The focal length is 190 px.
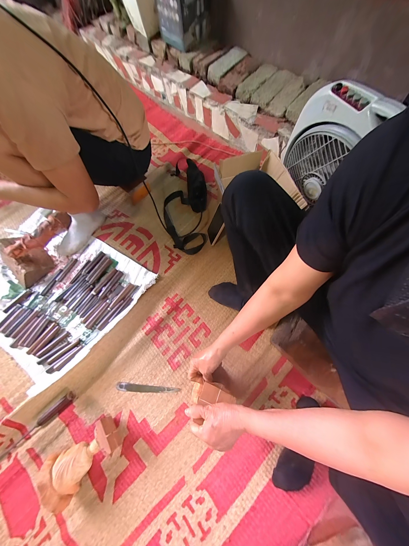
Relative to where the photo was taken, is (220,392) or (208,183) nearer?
(220,392)

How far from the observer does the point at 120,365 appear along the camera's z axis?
1.984ft

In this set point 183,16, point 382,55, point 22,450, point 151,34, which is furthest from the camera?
point 151,34

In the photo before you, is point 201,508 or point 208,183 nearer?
point 201,508

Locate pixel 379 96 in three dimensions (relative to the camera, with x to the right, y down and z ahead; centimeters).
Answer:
(35.2, -35.3, 39.1)

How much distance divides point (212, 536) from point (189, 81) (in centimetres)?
151.0

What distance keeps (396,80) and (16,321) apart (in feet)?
4.949

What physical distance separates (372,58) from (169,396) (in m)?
1.246

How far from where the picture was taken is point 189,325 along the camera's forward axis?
0.647 metres

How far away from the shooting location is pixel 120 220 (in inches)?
31.93

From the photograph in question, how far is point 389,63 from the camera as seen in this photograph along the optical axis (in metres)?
0.636

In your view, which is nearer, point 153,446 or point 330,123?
point 330,123

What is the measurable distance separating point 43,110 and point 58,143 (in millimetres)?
58

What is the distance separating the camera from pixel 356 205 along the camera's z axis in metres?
0.181

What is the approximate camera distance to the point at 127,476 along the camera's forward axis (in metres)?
0.510

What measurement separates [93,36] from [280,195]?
4.902 ft

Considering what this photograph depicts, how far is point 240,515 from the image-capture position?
1.523ft

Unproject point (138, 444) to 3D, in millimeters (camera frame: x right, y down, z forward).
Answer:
(-180, 470, 534)

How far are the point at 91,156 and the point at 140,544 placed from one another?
3.337 ft

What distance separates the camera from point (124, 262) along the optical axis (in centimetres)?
73.1

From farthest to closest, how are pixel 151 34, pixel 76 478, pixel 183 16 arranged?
pixel 151 34 > pixel 183 16 > pixel 76 478

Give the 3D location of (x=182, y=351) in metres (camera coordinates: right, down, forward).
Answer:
(-0.071, 0.251, 0.623)

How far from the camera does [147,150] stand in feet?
2.245
